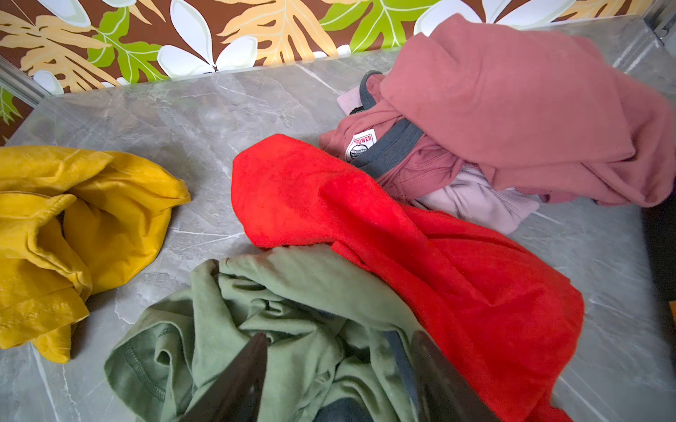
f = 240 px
Question: to get to the dusty pink garment located at column 519, row 100, which way does the gripper go and how far on each axis
Use cm. Number only. Positive means left and up and forward.
Answer: (-16.7, 7.4, 16.8)

Question: How far left or right should I steer the arm to line up with the red cloth located at column 498, row 309, in cm? Number only. Count left as positive.
Answer: -11.1

Question: Measure the gap from the fingertips to the olive-green garment located at column 296, row 293. Use cm. Number only.
Answer: 9.1

